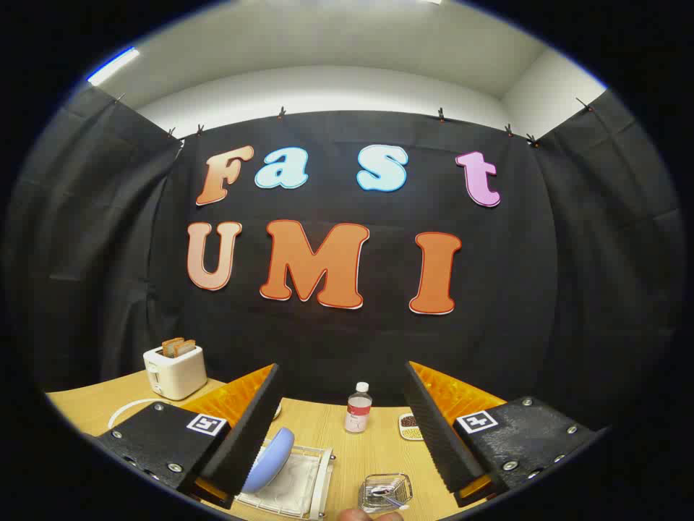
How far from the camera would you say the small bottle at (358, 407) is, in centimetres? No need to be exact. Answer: Somewhere near 44 centimetres.
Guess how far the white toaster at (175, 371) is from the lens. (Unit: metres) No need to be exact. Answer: I'd say 0.42 metres.
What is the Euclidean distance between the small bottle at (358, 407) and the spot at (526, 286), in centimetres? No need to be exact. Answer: My estimate is 72 centimetres.
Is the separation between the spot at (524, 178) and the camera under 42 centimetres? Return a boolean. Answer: false
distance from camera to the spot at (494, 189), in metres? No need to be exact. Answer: Around 0.75 metres.
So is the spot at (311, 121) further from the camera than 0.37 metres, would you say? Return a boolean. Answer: true
